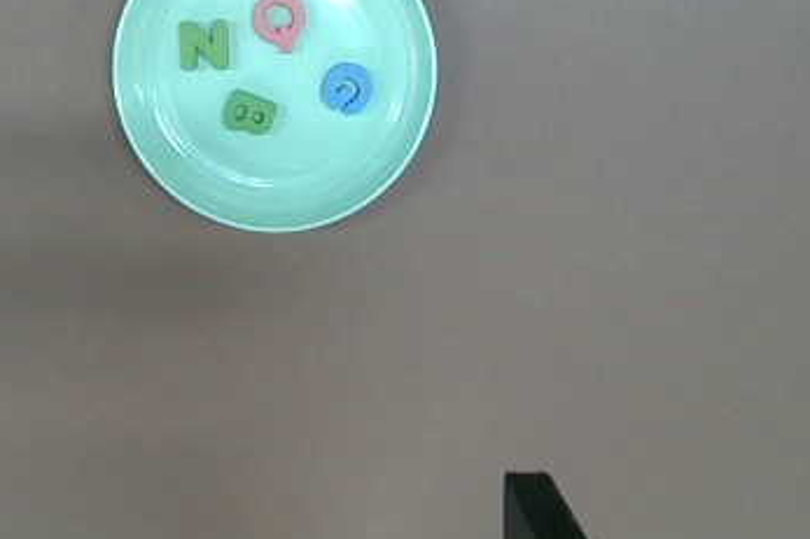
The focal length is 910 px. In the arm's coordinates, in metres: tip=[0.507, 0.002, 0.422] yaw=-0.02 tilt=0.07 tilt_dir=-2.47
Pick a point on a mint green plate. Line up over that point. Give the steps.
Mint green plate: at (274, 40)
Going straight down, the gripper lands at: (311, 148)
Error right in the image ≈ -0.022 m
Error up in the image ≈ 0.069 m
Image right, in the arm's axes = (cos(yaw), sin(yaw)) = (cos(-0.02), sin(-0.02)) = (1.000, -0.020)
Image up, in the arm's axes = (-sin(yaw), cos(yaw)) = (0.020, 1.000)
Move = error right × image right + error up × image up = -0.022 × (1.000, -0.020) + 0.069 × (0.020, 1.000) = (-0.021, 0.069) m
New position = tip + move = (0.507, 0.002) + (-0.021, 0.069) = (0.486, 0.071) m
Length of the move = √((-0.021)² + 0.069²) = 0.072 m
Lined up already (within 0.02 m)? 0.072 ≥ 0.02, so no
